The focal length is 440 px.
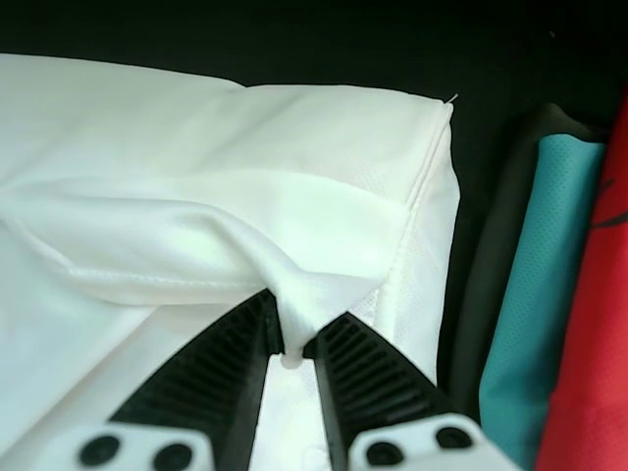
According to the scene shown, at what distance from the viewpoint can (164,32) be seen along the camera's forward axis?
17.3 cm

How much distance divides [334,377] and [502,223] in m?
0.101

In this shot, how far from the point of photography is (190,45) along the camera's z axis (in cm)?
17.3

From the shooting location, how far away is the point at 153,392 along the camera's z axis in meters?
0.088

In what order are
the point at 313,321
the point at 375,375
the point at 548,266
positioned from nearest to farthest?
the point at 375,375
the point at 313,321
the point at 548,266

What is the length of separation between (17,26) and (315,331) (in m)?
0.168

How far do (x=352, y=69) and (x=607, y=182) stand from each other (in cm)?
9.5

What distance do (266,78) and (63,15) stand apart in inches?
3.28

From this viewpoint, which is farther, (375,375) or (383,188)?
(383,188)

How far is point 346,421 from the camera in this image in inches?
3.26

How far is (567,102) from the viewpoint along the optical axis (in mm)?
170

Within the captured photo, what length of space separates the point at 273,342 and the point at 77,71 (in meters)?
0.131

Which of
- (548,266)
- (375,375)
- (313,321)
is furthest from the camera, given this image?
(548,266)

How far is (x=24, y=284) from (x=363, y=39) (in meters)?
0.155

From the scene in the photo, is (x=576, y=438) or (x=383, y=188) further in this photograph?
(x=383, y=188)

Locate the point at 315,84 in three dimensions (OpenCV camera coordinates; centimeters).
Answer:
(0.2, -5.6, 17.2)

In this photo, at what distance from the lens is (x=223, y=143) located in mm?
163

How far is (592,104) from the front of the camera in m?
0.170

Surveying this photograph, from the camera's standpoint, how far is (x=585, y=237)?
0.144 m

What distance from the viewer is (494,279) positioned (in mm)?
164

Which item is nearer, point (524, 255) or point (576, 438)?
point (576, 438)

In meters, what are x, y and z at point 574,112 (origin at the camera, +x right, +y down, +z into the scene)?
(0.101, -0.045, 0.170)

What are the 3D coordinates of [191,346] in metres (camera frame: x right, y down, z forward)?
(-0.027, 0.027, 0.103)
